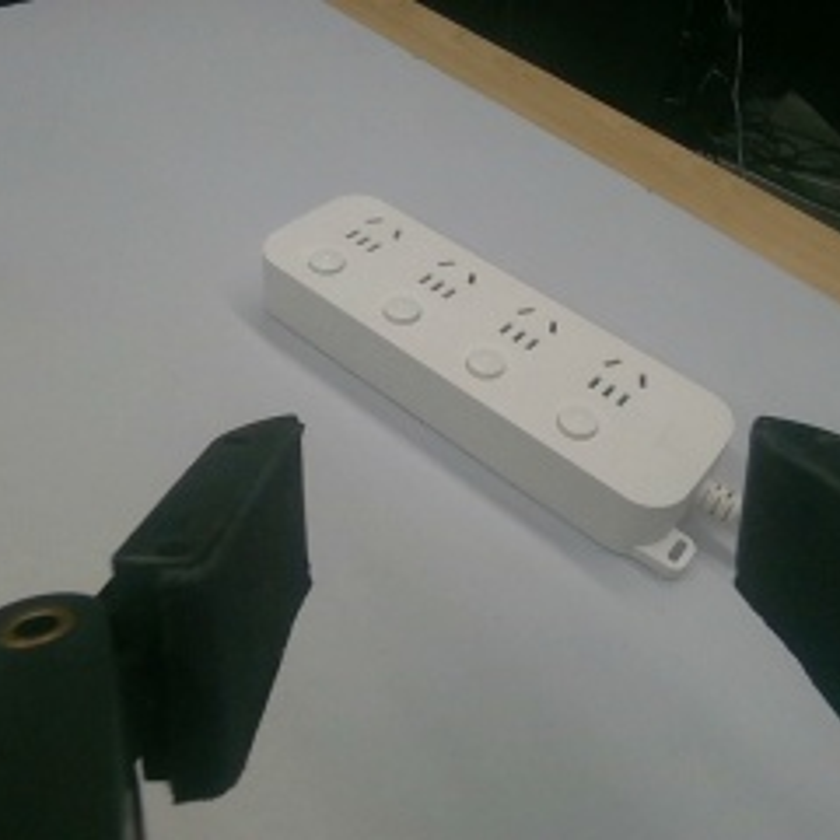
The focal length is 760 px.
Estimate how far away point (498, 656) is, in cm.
24.6
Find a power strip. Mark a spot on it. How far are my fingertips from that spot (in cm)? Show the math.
Where the fingertips would meet: pixel (500, 464), depth ≈ 11.2 cm
Power strip: pixel (568, 411), depth ≈ 27.5 cm
Ahead = object depth − fingertip depth = 27.5 − 11.2 = 16.3 cm
Right of the fingertips ≈ 3.8 cm
Down from the fingertips ≈ -1.0 cm
Straight-line distance = √(ahead² + right² + down²) = √(16.3² + 3.8² + (-1.0)²) = 16.8 cm
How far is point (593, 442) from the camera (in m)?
0.268
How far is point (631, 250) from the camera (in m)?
0.399
